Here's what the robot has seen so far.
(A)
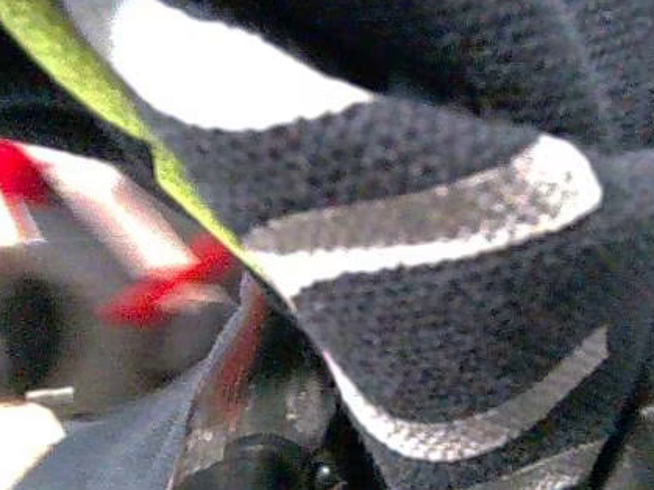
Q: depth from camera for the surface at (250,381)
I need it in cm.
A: 6.3 centimeters
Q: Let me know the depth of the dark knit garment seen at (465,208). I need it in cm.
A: 5.1 centimeters
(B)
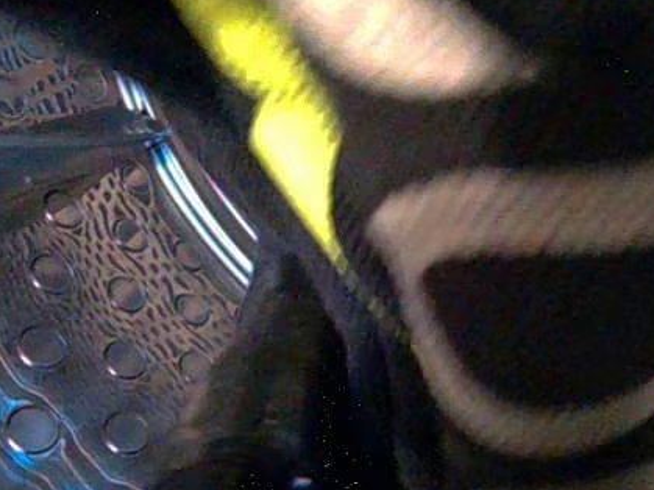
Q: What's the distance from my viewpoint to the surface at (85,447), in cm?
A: 35.5 centimeters
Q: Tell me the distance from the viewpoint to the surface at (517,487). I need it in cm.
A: 5.3 centimeters
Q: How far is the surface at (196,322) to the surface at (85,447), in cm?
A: 11.0 centimeters
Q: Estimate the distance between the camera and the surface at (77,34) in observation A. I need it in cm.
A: 5.7 centimeters
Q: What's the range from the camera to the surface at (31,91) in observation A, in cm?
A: 6.3 centimeters
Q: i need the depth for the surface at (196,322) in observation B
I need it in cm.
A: 43.6 centimeters
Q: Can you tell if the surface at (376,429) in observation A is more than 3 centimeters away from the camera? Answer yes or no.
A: yes
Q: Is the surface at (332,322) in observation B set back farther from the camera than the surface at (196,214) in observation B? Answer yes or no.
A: no
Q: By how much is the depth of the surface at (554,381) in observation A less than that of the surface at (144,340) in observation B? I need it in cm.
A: 36.3 centimeters
